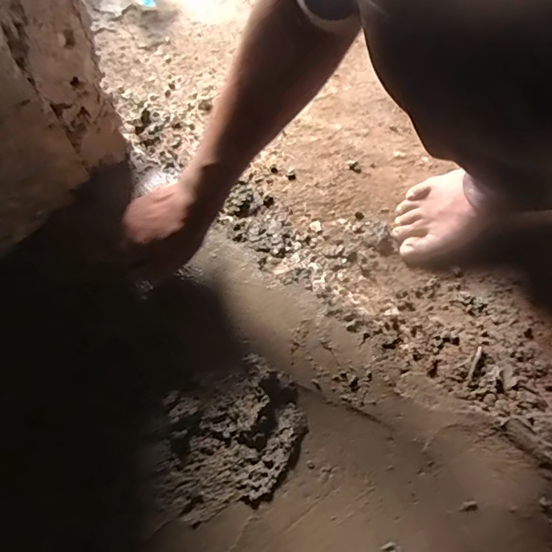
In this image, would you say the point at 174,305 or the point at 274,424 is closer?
the point at 274,424

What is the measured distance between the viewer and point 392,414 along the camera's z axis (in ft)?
1.632

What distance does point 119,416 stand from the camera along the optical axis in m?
0.504

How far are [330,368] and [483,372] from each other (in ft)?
0.559

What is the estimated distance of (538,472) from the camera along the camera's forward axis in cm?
47.3

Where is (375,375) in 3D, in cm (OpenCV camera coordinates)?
(11.1, 11.1, 51.5)

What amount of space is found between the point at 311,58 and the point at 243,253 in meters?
0.249

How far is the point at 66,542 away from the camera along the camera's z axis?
456 mm

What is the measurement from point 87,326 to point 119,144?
25.2 cm

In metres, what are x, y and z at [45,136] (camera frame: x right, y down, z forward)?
(-0.256, -0.154, 0.512)

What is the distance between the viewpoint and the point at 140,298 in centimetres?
55.0

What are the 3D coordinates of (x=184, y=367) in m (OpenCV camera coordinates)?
(-0.103, 0.104, 0.523)

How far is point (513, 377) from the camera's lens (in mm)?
513

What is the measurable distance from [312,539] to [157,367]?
0.242 metres

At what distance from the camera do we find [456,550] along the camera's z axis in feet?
1.468

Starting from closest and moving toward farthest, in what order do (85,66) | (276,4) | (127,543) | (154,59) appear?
(276,4), (127,543), (85,66), (154,59)

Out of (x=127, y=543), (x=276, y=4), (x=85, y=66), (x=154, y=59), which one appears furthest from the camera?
(x=154, y=59)

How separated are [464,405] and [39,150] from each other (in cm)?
54.5

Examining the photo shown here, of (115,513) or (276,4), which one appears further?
(115,513)

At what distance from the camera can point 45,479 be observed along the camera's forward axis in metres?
0.483

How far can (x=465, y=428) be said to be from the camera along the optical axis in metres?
0.491

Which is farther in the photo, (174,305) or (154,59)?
(154,59)

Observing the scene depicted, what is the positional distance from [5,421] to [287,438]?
0.305 metres
